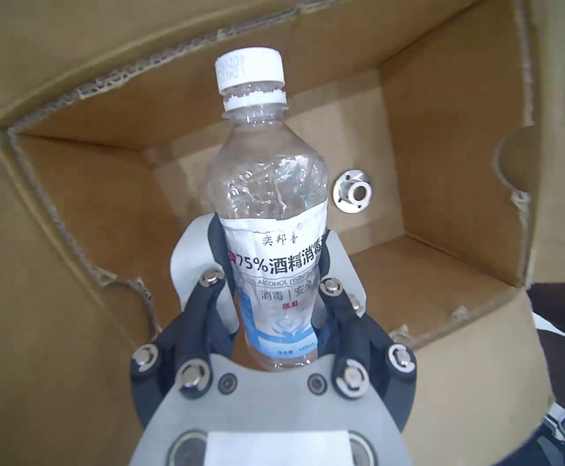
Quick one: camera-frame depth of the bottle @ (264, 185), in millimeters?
93 mm
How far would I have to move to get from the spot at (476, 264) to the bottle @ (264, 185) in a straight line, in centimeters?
25.6 cm
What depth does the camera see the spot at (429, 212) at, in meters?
0.258 m
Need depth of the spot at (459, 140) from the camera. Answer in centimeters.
19.3 cm
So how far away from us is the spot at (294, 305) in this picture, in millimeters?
123 mm
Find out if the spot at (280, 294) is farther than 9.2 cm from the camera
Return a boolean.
true
